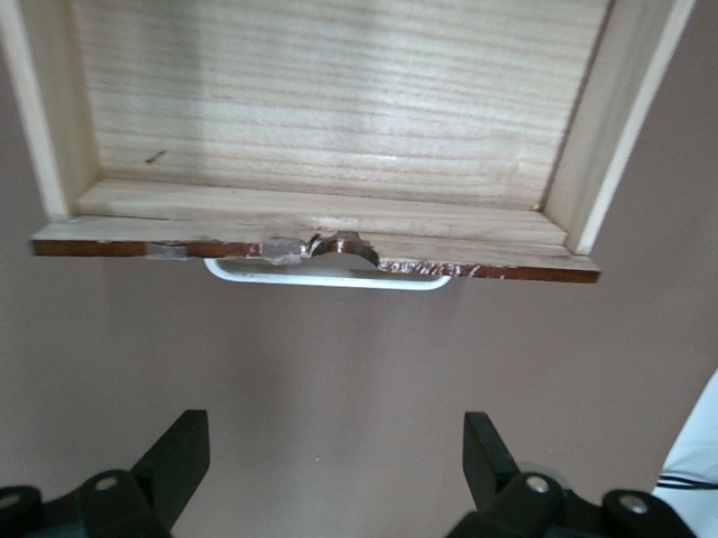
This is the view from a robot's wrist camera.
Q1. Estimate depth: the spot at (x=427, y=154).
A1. Depth: 11.3 inches.

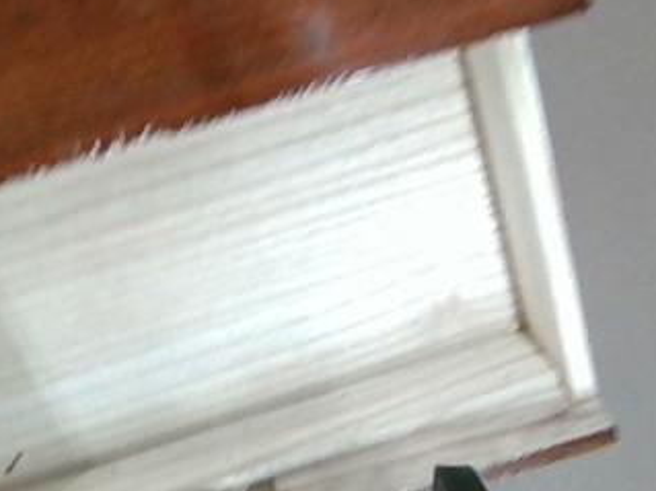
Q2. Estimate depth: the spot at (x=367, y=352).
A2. Depth: 15.8 inches.

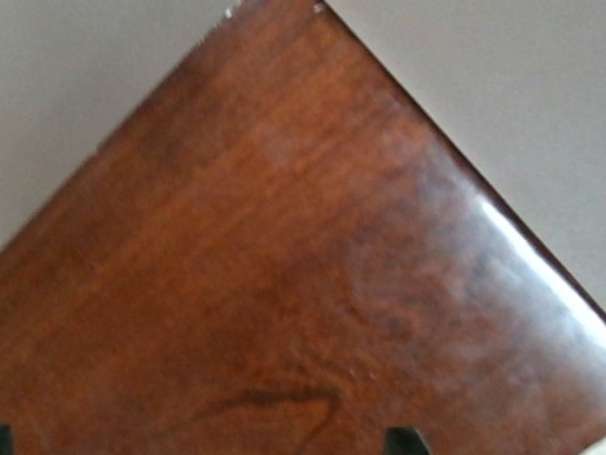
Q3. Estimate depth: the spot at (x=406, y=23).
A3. Depth: 18.0 inches.

